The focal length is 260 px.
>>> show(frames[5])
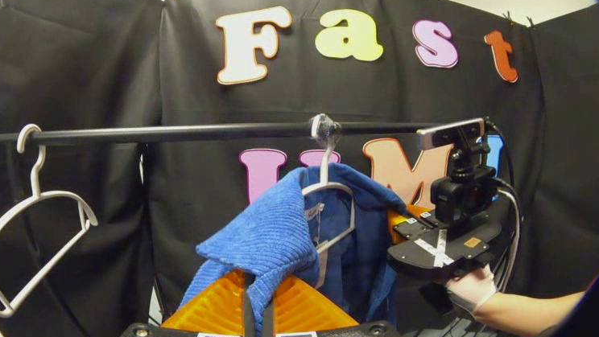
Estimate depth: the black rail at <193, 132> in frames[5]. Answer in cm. 23.9
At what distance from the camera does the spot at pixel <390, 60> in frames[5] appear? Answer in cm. 75.0
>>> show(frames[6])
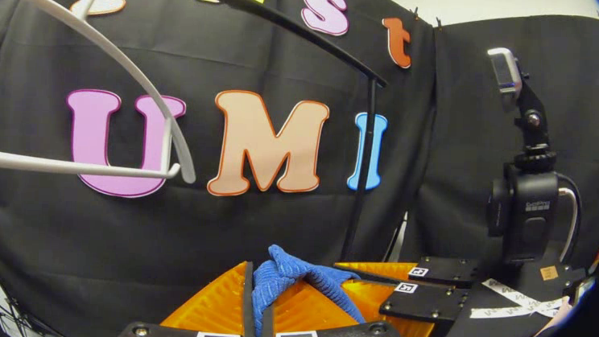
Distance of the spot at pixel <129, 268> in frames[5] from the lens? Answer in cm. 62.7
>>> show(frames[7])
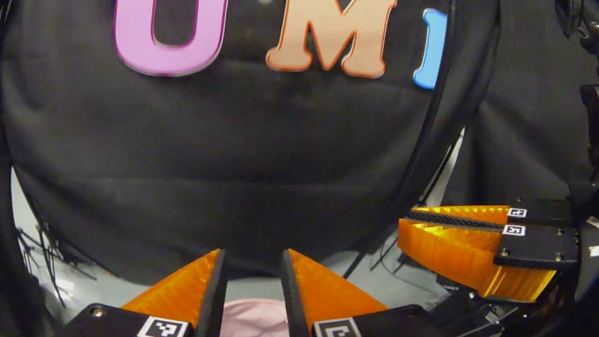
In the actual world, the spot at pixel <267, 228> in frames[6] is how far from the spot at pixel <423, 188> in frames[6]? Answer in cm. 64.0
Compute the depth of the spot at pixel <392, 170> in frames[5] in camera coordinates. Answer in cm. 76.3
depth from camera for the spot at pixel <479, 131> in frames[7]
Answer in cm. 76.8
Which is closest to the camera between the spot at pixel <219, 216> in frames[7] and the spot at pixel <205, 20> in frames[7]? spot at pixel <205, 20> in frames[7]
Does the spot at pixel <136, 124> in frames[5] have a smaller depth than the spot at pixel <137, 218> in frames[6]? nope
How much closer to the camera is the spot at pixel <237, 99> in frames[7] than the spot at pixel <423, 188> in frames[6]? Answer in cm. 41.1
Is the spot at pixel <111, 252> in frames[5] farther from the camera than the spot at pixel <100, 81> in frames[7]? yep
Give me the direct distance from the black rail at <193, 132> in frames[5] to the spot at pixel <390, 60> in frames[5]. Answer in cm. 75.3
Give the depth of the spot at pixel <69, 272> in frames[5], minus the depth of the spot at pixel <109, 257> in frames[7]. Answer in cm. -26.9
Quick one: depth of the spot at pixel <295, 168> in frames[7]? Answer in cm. 68.4
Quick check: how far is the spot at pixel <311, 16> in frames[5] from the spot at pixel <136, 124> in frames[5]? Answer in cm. 71.5
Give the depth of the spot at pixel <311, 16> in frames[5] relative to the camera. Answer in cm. 73.3
